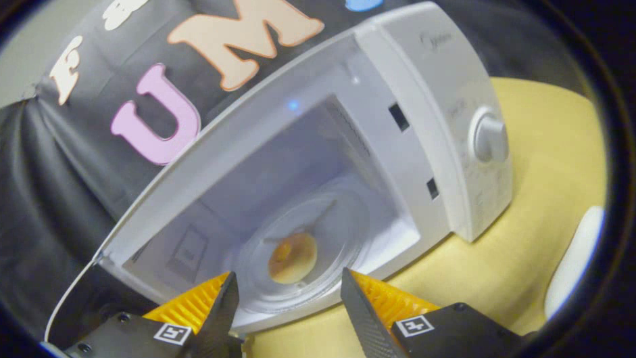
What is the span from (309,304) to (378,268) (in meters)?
0.089

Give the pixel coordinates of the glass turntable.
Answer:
(317, 253)

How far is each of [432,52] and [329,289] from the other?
0.826 feet

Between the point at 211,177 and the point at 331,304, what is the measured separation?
0.680 feet

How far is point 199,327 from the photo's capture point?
6.4 cm

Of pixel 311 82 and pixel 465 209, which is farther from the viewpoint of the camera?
pixel 465 209

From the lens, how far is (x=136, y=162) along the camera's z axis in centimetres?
47.3

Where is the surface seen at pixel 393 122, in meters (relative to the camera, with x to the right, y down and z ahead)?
(0.057, -0.046, 0.148)

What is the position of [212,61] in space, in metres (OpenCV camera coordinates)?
(-0.256, -0.350, 0.433)

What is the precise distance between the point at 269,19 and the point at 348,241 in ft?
1.965

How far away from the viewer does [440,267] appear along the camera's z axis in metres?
0.195

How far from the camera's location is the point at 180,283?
0.609ft

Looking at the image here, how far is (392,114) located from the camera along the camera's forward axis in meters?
0.146

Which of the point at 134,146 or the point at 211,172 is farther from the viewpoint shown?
the point at 134,146

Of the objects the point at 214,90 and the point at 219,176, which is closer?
the point at 219,176

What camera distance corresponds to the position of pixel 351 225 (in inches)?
10.58

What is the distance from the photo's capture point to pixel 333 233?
274 millimetres

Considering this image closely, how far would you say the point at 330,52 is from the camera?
118 mm
